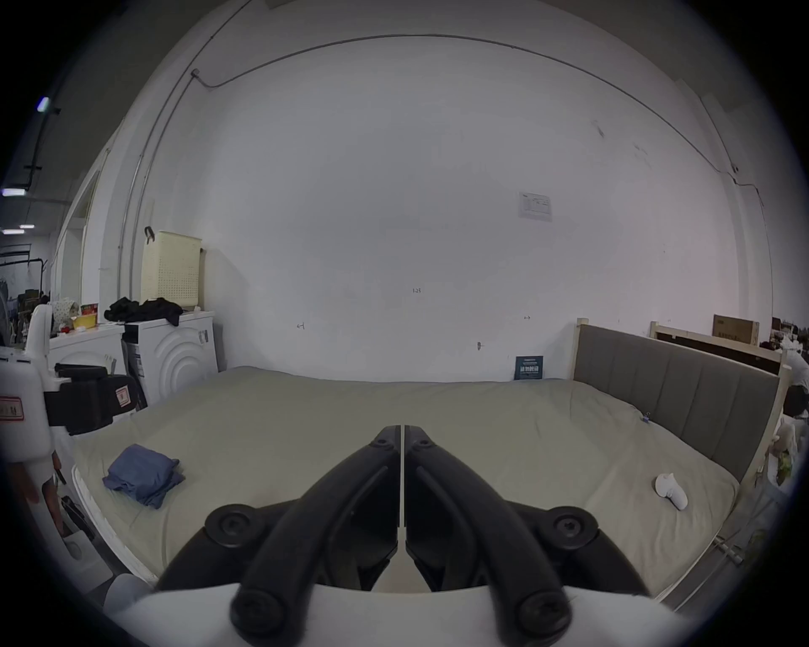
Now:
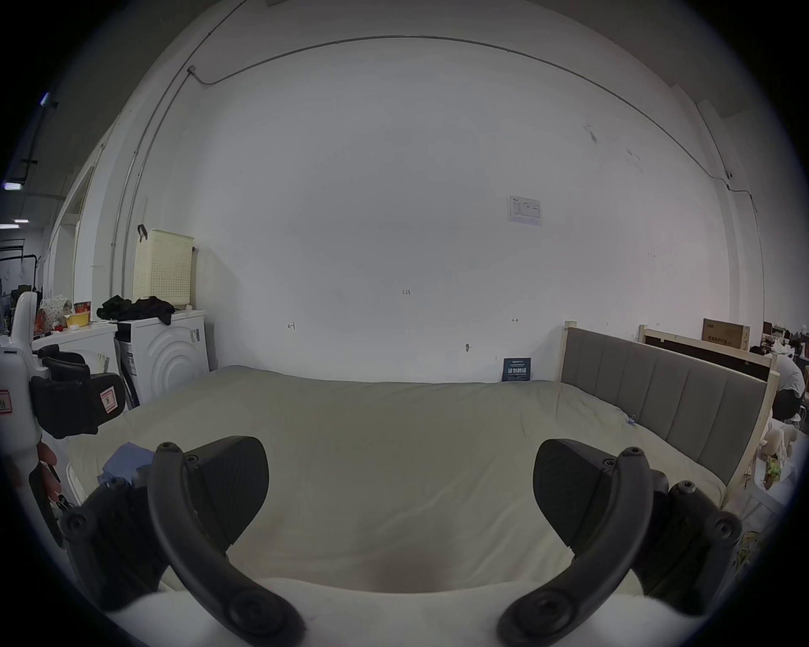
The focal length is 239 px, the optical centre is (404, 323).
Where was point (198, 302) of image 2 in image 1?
[206, 303]
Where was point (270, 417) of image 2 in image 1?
[280, 418]
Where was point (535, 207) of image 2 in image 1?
[545, 203]
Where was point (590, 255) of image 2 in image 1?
[601, 251]
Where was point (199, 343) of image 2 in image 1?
[207, 344]
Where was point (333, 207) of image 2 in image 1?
[341, 206]
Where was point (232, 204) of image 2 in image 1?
[239, 205]
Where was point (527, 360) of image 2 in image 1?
[539, 358]
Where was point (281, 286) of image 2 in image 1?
[290, 286]
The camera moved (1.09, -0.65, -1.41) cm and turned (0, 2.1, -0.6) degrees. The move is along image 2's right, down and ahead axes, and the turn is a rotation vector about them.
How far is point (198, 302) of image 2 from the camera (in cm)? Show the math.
Same point in image 1: (206, 303)
Lens distortion: too large to triangulate
Depth by eye ≈ 124.3 cm
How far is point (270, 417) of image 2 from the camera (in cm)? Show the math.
Same point in image 1: (280, 418)
Lens distortion: too large to triangulate
Depth by eye ≈ 73.0 cm
